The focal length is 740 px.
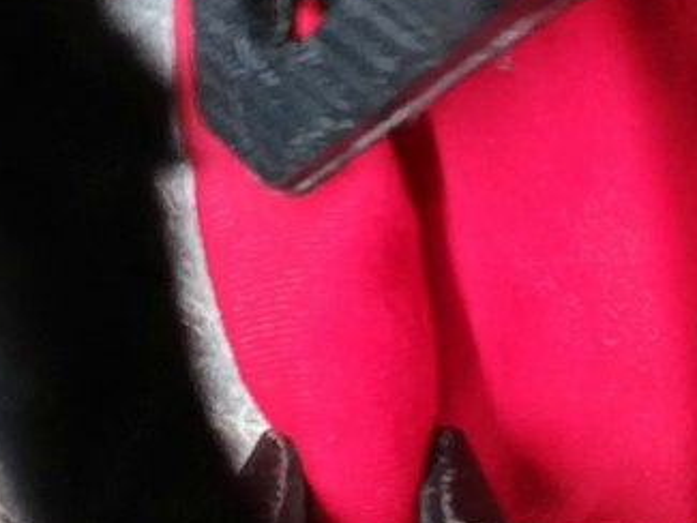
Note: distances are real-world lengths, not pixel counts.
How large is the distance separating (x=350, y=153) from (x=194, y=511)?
66mm

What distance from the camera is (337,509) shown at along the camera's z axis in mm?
75

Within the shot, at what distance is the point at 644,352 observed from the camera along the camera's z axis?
0.280 ft

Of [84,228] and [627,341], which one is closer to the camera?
[627,341]

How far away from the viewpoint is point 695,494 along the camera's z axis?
0.283 ft

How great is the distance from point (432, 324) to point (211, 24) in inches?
1.60

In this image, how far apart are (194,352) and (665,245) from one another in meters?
0.066

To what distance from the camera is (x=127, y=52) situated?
10.1 cm

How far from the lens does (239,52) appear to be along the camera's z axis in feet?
0.235

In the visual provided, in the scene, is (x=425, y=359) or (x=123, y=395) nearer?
(x=425, y=359)

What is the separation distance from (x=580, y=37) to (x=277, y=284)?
0.046 metres

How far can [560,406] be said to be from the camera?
0.089m

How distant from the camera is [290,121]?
7.1 cm

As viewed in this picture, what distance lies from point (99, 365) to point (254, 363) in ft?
0.132

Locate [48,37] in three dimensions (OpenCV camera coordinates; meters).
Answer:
(-0.047, -0.034, 0.104)

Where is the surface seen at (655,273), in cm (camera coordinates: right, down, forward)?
(3.7, 0.2, 8.4)

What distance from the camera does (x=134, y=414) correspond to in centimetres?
10.9

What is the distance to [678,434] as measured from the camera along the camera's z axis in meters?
0.085

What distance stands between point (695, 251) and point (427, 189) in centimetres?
3.4

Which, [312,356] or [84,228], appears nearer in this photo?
[312,356]

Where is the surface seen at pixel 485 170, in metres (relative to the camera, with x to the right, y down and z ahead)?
(0.017, -0.011, 0.087)
